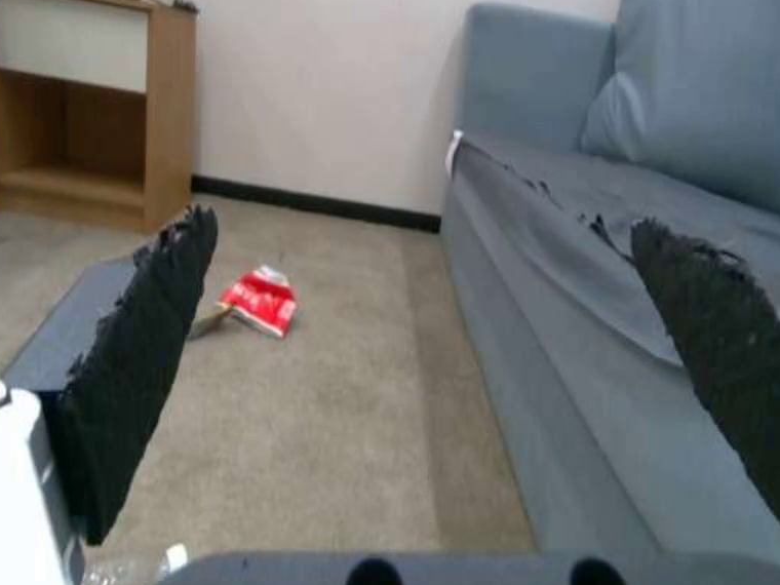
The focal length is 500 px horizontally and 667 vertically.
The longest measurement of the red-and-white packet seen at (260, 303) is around fourteen centimetres.
